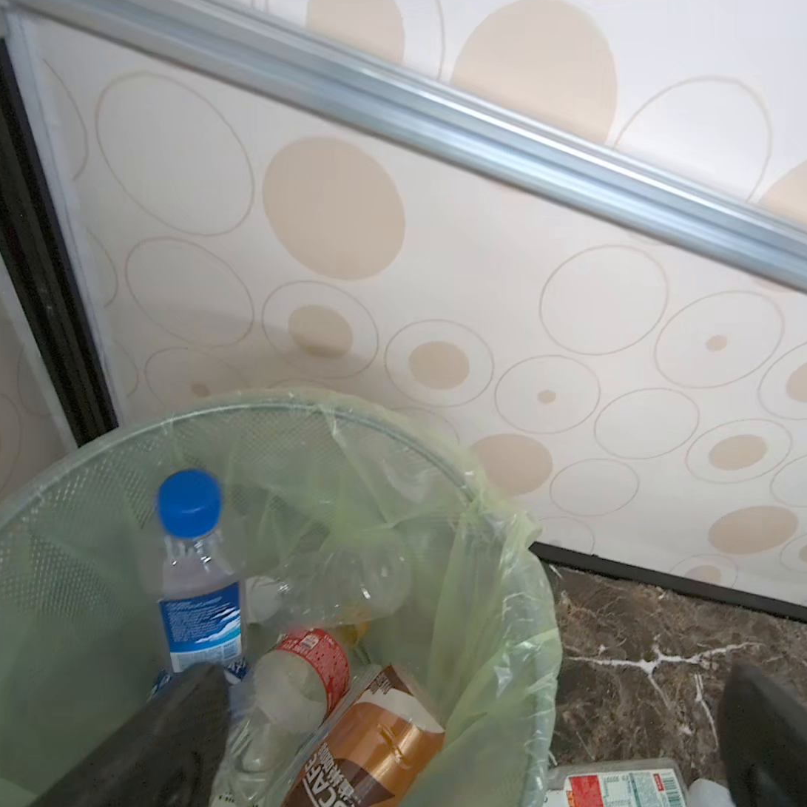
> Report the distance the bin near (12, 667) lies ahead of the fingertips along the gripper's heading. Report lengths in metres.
0.092m
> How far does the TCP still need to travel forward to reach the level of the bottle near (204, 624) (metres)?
0.135m
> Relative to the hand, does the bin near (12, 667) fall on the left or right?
left
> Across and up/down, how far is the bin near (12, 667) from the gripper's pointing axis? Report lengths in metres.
0.213m to the left / 0.115m down
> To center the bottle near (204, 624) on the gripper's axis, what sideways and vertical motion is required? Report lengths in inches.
5.9in to the left / 5.4in down
